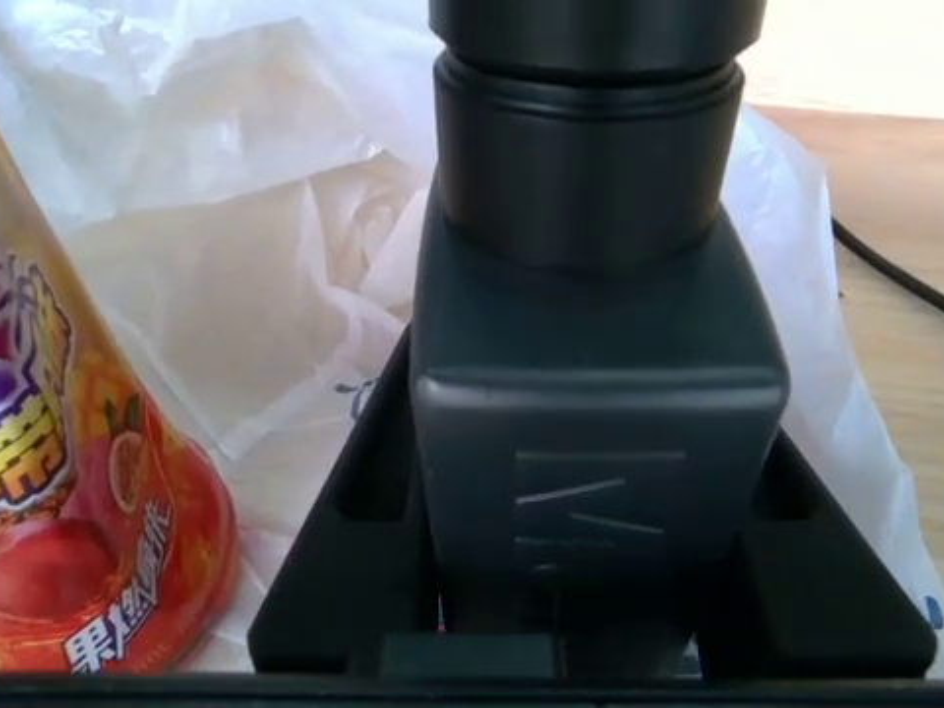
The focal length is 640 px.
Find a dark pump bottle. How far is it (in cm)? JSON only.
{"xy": [598, 376], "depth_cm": 5.8}
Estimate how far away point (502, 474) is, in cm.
6.5
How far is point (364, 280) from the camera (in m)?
0.202
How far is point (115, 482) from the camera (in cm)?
10.3
